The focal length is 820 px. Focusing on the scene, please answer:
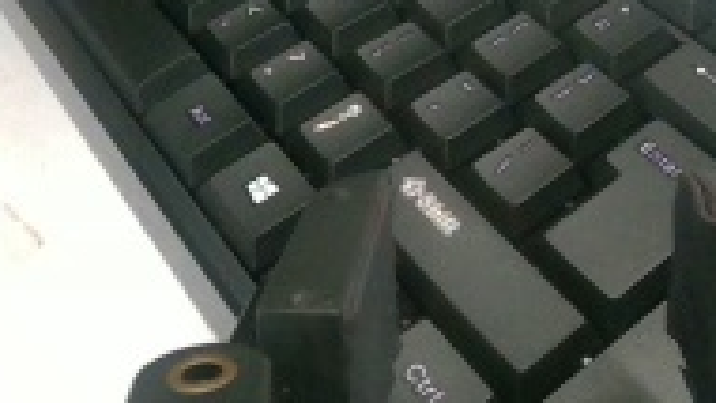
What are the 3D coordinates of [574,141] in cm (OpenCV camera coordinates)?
(3.9, -1.1, 14.4)

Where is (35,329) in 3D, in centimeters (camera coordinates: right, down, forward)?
(-6.0, 2.4, 16.3)

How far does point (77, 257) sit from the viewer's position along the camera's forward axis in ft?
0.563

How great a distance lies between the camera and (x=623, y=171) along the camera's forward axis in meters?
0.138

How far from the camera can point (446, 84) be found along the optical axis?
157 mm

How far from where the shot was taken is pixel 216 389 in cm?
6.9

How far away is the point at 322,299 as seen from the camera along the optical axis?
0.074 meters

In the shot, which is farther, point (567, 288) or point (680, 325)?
point (567, 288)

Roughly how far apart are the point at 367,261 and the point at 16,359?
0.103m

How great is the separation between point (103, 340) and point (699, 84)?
121mm

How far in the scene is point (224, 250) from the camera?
5.85 inches

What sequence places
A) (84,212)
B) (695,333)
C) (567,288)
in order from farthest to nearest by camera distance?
(84,212)
(567,288)
(695,333)

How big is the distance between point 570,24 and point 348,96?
49mm

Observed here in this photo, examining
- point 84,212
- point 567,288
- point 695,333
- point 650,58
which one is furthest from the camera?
point 84,212

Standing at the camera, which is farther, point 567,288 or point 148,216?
point 148,216

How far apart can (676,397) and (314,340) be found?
7.1 centimetres

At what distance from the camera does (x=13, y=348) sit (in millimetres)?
161

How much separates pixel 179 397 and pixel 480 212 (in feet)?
0.282

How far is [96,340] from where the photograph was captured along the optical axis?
15.9 cm

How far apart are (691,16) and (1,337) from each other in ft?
0.485

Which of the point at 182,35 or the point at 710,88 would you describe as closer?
the point at 710,88

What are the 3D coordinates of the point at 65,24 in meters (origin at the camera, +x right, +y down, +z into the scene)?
(-0.065, -0.040, 0.193)

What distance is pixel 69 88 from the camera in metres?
0.198
